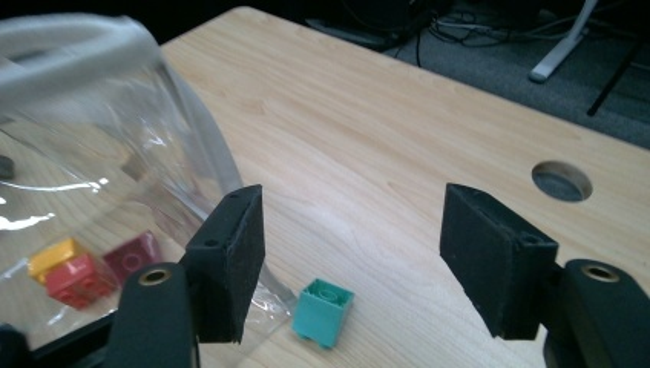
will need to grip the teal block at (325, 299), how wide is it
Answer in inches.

1.2 in

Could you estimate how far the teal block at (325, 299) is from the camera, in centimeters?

23.0 cm

